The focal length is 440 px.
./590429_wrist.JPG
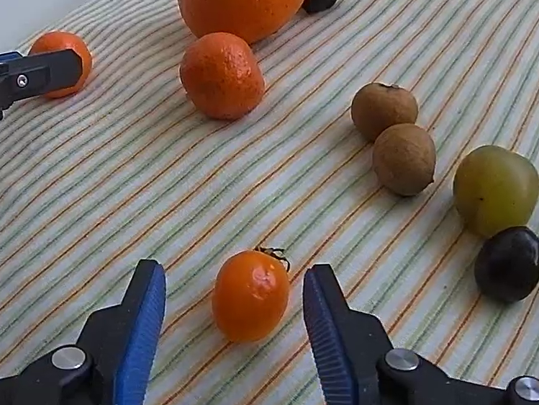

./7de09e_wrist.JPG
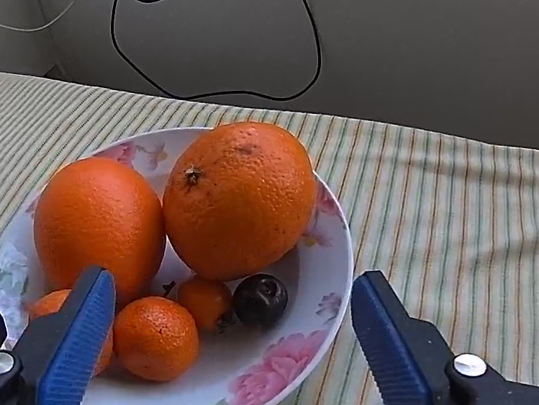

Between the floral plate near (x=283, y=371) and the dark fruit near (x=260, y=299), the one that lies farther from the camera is the dark fruit.
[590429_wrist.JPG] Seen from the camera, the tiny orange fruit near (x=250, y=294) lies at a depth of 5.0 inches.
